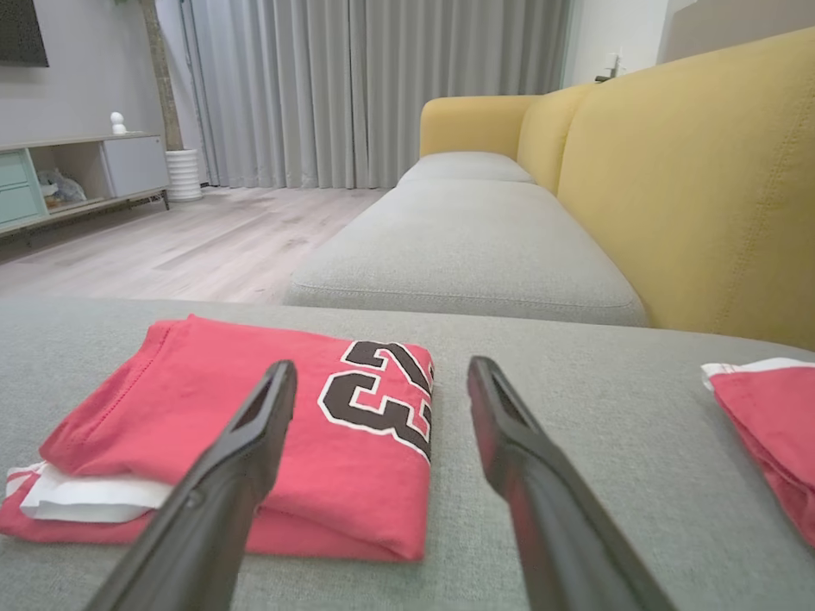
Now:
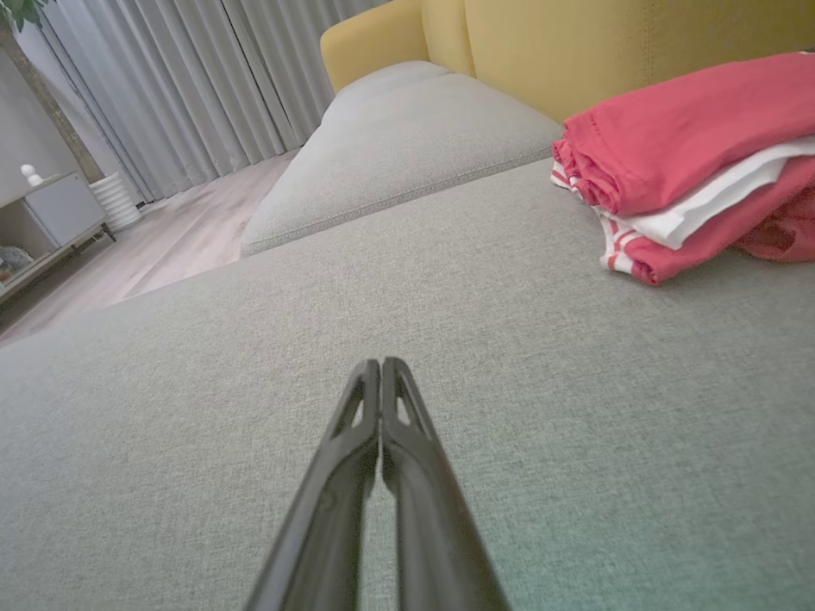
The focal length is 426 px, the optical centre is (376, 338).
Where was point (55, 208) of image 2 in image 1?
[126, 161]
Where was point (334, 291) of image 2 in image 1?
hidden
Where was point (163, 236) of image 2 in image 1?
[213, 223]
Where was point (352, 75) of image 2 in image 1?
[441, 147]
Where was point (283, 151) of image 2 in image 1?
[352, 186]
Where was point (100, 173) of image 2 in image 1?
[180, 144]
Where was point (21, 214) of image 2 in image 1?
[94, 154]
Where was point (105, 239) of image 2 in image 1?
[159, 204]
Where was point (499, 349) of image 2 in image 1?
hidden
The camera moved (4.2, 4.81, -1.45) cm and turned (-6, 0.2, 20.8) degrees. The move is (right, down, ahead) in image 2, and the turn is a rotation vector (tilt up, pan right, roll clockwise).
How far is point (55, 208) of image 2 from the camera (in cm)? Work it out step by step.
Match in image 1: (126, 161)
Lens distortion: small
Corrected for the turn = (126, 161) rotated by (6, -0.2, -20.8) degrees = (58, 214)
Disparity in y = 214 - 208 = 6 px, too small to triangulate
Depth ~ 244.3 cm
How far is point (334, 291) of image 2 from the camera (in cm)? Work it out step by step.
Match in image 1: hidden, so can't triangulate
Depth ~ 30.3 cm
